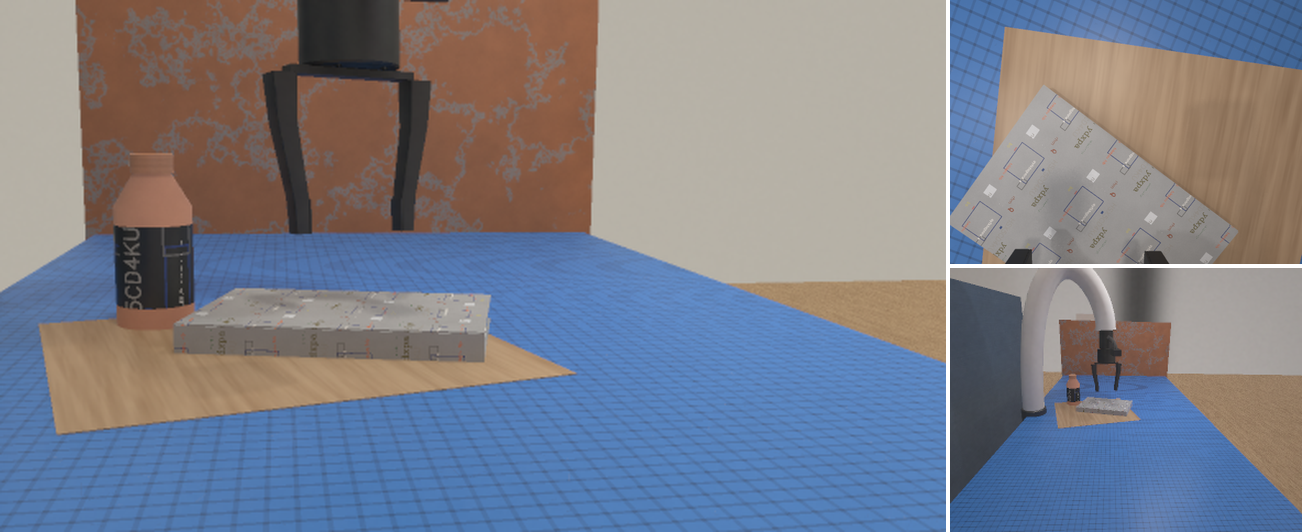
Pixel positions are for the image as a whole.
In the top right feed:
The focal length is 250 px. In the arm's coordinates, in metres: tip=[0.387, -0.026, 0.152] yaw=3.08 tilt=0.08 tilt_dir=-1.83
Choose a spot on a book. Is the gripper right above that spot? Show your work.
Book: pixel (1086, 213)
Going straight down, the gripper lands at: (1087, 227)
Gap right in the picture ≈ -0.001 m
Gap up in the picture ≈ 0.012 m
Picture right, in the arm's axes = (cos(yaw), sin(yaw)) = (cos(3.08), sin(3.08)) = (-0.998, 0.062)
Picture up, in the arm's axes = (-sin(yaw), cos(yaw)) = (-0.062, -0.998)
Move = gap right × picture right + gap up × picture up = -0.001 × (-0.998, 0.062) + 0.012 × (-0.062, -0.998) = (0.000, -0.012) m
New position = tip + move = (0.387, -0.026) + (0.000, -0.012) = (0.387, -0.038) m
Length of the move = √(0.000² + (-0.012)²) = 0.012 m
Lined up (within 0.02 m)? 0.012 < 0.02, so yes
